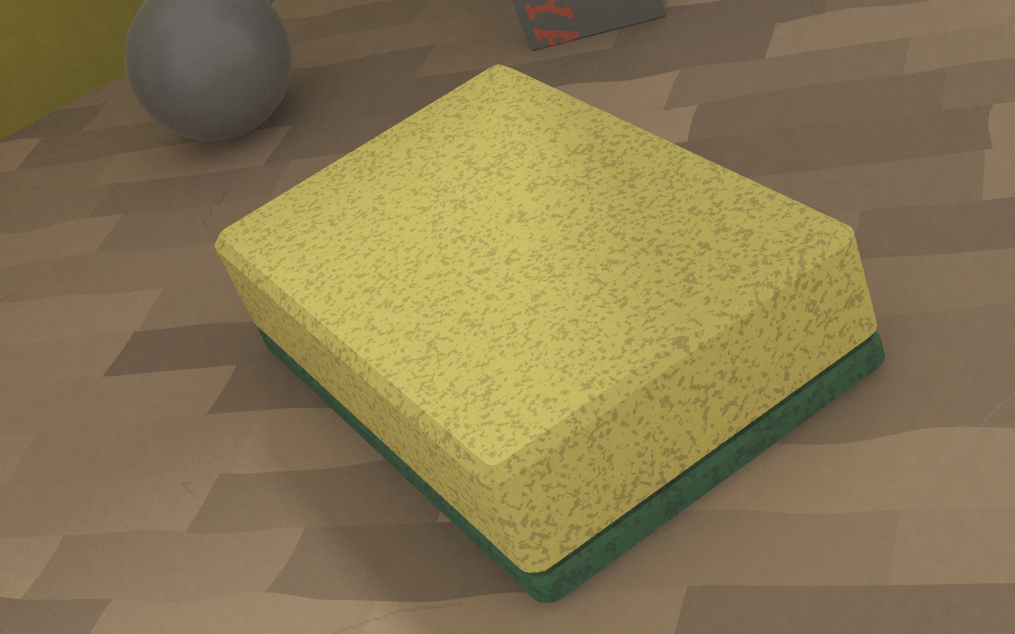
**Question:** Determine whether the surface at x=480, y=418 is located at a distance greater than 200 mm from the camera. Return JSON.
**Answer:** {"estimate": true}

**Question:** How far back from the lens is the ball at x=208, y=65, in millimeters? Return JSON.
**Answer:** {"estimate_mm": 408}

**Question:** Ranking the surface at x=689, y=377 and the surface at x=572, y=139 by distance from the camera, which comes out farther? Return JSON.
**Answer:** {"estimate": "surface at x=572, y=139"}

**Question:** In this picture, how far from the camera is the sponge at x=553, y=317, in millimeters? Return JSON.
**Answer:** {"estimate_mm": 273}

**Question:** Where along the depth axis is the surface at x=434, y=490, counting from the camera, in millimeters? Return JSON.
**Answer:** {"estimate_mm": 286}

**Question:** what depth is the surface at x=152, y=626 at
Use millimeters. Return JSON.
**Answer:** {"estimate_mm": 291}

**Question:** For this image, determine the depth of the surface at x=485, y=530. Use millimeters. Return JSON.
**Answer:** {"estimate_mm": 266}

